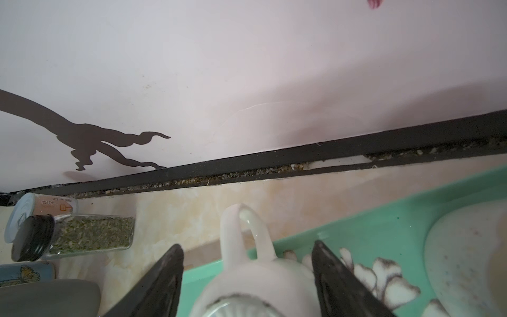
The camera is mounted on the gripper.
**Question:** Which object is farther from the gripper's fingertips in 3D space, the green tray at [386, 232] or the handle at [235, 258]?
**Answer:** the green tray

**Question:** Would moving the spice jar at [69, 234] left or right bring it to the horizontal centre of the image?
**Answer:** right

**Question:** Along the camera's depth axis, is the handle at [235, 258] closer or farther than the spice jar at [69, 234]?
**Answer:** closer

